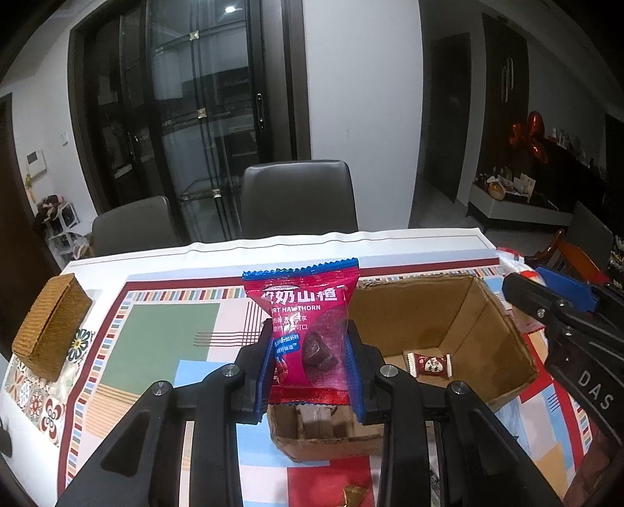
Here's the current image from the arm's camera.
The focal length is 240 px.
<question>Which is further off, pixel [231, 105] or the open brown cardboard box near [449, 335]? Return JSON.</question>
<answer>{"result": "pixel [231, 105]"}</answer>
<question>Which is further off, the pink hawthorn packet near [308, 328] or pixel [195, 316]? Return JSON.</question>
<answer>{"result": "pixel [195, 316]"}</answer>
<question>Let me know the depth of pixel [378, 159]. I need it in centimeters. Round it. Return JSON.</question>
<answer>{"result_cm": 115}</answer>
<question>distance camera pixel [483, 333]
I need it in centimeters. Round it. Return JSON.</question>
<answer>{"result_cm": 22}</answer>
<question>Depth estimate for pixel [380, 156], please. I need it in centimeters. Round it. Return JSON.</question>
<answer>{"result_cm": 113}</answer>
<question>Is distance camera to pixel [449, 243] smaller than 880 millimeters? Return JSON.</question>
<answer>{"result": true}</answer>
